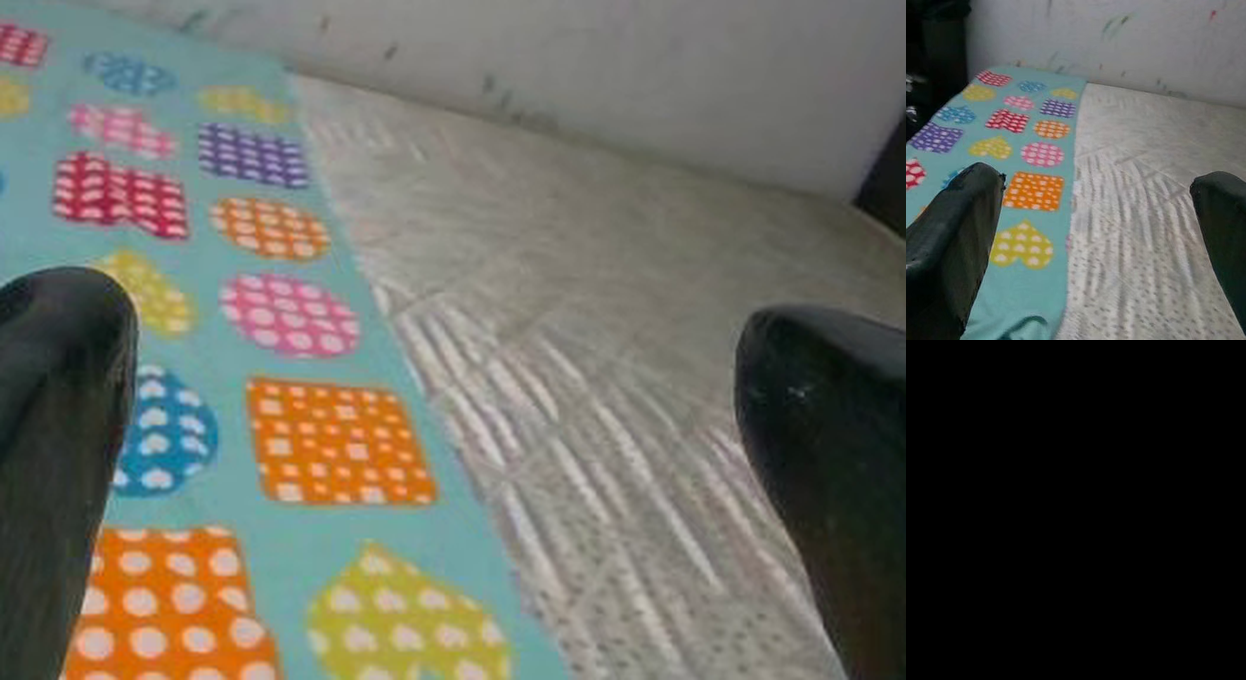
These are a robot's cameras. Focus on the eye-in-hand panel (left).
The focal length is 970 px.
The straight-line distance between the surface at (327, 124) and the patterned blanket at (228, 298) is 55.2cm.
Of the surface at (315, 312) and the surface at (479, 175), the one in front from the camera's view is the surface at (315, 312).
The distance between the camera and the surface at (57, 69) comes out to 112.4cm.
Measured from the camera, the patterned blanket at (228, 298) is 86.0cm away.
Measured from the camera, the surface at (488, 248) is 117.0cm away.
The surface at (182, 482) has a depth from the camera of 65.2cm.
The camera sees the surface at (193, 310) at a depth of 82.5cm.
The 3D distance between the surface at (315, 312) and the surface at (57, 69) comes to 51.9cm.
